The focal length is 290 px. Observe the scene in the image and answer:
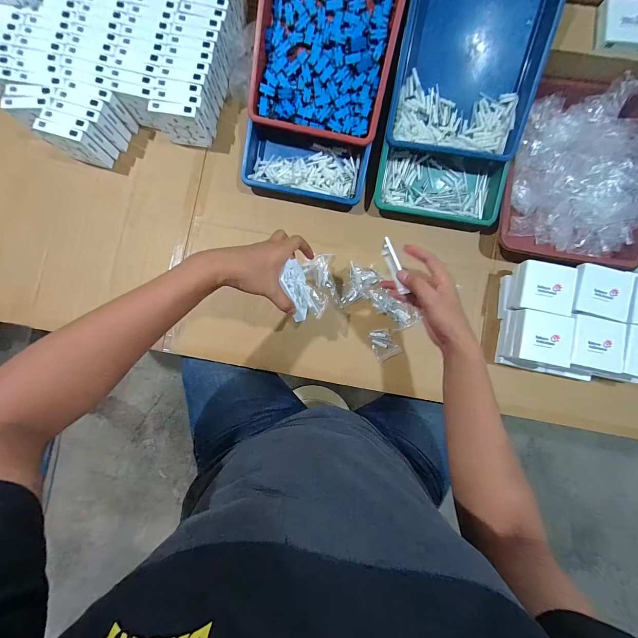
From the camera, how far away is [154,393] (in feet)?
4.098

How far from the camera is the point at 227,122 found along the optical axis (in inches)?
23.92

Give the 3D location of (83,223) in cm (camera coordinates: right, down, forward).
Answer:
(-47.3, -19.3, 58.8)

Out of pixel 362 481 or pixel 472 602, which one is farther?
pixel 362 481

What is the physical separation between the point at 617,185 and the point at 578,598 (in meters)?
0.622

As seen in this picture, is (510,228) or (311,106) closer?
(311,106)

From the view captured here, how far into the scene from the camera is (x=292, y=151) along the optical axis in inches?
22.69

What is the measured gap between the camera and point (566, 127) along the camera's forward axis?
554 millimetres

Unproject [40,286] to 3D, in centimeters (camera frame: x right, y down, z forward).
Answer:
(-54.2, -6.3, 57.0)

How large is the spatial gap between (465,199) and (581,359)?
1.140 feet

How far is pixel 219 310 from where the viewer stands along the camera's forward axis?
23.51 inches

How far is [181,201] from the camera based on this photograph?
0.599m

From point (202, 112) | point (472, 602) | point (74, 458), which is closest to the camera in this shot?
point (472, 602)

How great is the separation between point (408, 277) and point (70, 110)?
2.149 feet

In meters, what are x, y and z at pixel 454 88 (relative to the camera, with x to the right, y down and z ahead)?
(0.243, -0.411, 0.522)

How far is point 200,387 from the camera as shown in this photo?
1.861 feet

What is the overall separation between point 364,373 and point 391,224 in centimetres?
30.6

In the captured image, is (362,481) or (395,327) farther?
(395,327)

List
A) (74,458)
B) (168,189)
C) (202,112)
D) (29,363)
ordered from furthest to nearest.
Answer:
(74,458) > (168,189) > (202,112) > (29,363)

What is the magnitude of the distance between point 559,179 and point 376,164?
0.333 metres

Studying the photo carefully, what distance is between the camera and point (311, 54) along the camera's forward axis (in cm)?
51.8

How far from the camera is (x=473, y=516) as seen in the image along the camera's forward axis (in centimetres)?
37.3

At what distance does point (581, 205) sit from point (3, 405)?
848 mm
